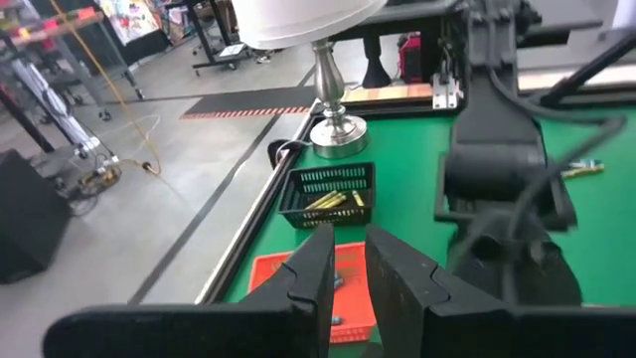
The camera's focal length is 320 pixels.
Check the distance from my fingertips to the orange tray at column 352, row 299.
13.2 inches

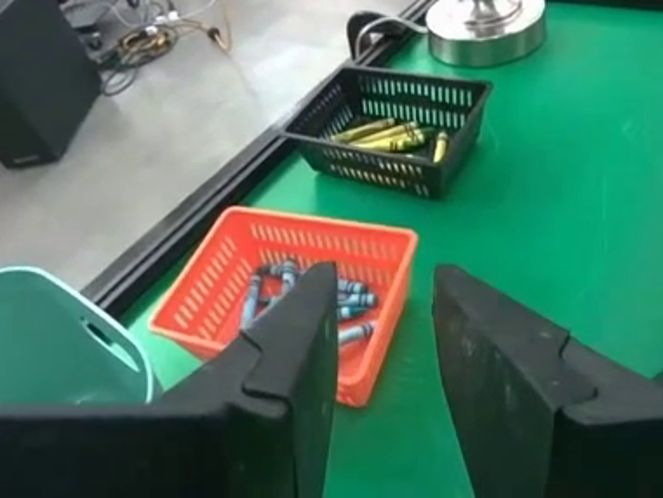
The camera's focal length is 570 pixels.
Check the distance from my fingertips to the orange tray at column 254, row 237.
13.0 inches

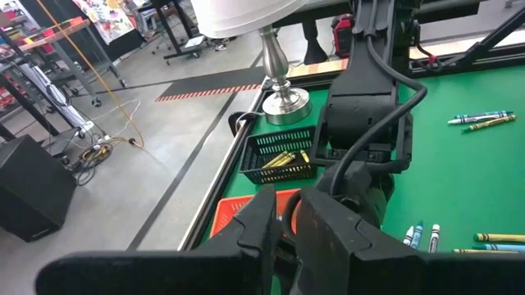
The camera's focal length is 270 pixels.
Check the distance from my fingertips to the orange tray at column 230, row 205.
14.2 inches

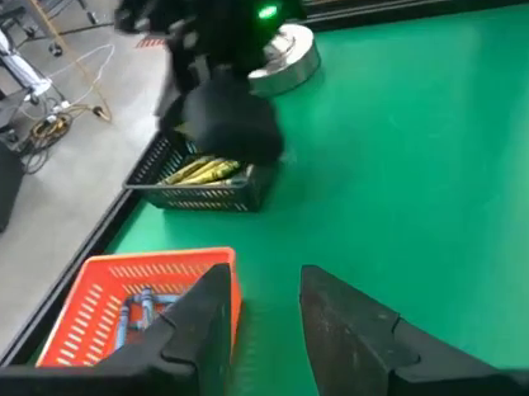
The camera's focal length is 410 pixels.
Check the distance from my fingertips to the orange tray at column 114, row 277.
11.9 inches

